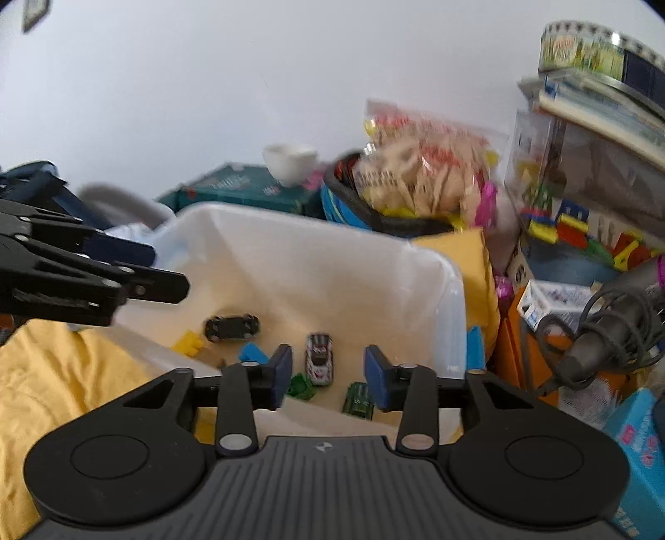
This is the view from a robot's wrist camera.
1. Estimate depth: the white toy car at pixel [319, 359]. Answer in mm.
313 millimeters
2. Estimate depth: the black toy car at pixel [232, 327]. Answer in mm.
334 millimeters
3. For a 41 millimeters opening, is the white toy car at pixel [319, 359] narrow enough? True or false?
True
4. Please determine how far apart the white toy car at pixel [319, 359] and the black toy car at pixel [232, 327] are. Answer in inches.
4.2 inches
